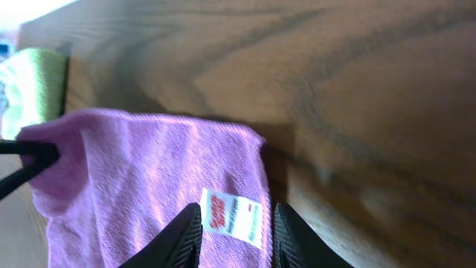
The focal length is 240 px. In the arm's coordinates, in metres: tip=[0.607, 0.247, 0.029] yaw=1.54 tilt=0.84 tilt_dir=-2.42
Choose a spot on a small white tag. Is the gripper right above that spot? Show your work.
Small white tag: pixel (232, 213)
Spot straight below the gripper: (273, 211)
Gap right in the picture ~ -0.026 m
Gap up in the picture ~ -0.003 m
Picture right, in the arm's axes = (cos(yaw), sin(yaw)) = (cos(1.54), sin(1.54)) = (0.031, 1.000)
Picture up, in the arm's axes = (-sin(yaw), cos(yaw)) = (-1.000, 0.031)
Move = gap right * picture right + gap up * picture up = -0.026 * (0.031, 1.000) + (-0.003) * (-1.000, 0.031) = (0.002, -0.026) m
Target = tip + move = (0.607, 0.247) + (0.002, -0.026) = (0.609, 0.221) m
Length of the move = sqrt(0.002**2 + (-0.026)**2) = 0.026 m
Lined up (within 0.02 m)? 0.026 >= 0.02, so no
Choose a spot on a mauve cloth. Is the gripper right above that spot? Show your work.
Mauve cloth: pixel (137, 164)
Spot straight below the gripper: (273, 211)
Gap right in the picture ~ -0.121 m
Gap up in the picture ~ 0.024 m
Picture right, in the arm's axes = (cos(yaw), sin(yaw)) = (cos(1.54), sin(1.54)) = (0.031, 1.000)
Picture up, in the arm's axes = (-sin(yaw), cos(yaw)) = (-1.000, 0.031)
Move = gap right * picture right + gap up * picture up = -0.121 * (0.031, 1.000) + 0.024 * (-1.000, 0.031) = (-0.028, -0.120) m
Target = tip + move = (0.607, 0.247) + (-0.028, -0.120) = (0.579, 0.127) m
Length of the move = sqrt((-0.028)**2 + (-0.120)**2) = 0.123 m
Lined up (within 0.02 m)? 0.123 >= 0.02, so no
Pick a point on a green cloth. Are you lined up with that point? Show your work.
Green cloth: pixel (33, 70)
Spot straight below the gripper: (273, 211)
Gap right in the picture ~ -0.341 m
Gap up in the picture ~ 0.150 m
Picture right, in the arm's axes = (cos(yaw), sin(yaw)) = (cos(1.54), sin(1.54)) = (0.031, 1.000)
Picture up, in the arm's axes = (-sin(yaw), cos(yaw)) = (-1.000, 0.031)
Move = gap right * picture right + gap up * picture up = -0.341 * (0.031, 1.000) + 0.150 * (-1.000, 0.031) = (-0.161, -0.336) m
Target = tip + move = (0.607, 0.247) + (-0.161, -0.336) = (0.446, -0.089) m
Length of the move = sqrt((-0.161)**2 + (-0.336)**2) = 0.373 m
Lined up (within 0.02 m)? 0.373 >= 0.02, so no
